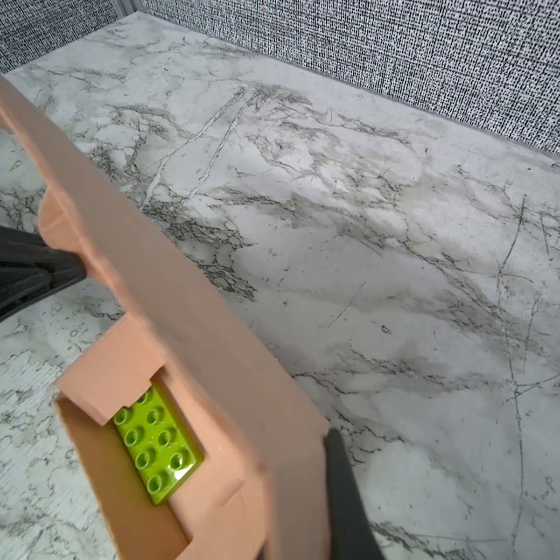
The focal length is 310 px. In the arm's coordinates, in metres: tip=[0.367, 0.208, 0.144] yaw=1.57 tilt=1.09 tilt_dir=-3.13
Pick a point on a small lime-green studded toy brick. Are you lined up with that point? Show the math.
Small lime-green studded toy brick: at (166, 456)
Going straight down, the gripper lands at: (324, 480)
Offset right in the picture ≈ -0.092 m
Offset up in the picture ≈ 0.011 m
Picture right, in the arm's axes = (cos(yaw), sin(yaw)) = (cos(1.57), sin(1.57)) = (0.001, 1.000)
Picture up, in the arm's axes = (-sin(yaw), cos(yaw)) = (-1.000, 0.001)
Move = offset right * picture right + offset up * picture up = -0.092 * (0.001, 1.000) + 0.011 * (-1.000, 0.001) = (-0.011, -0.092) m
Target = tip + move = (0.367, 0.208) + (-0.011, -0.092) = (0.356, 0.116) m
Length of the move = sqrt((-0.011)^2 + (-0.092)^2) = 0.093 m
Lined up (within 0.02 m)? 0.093 >= 0.02, so no
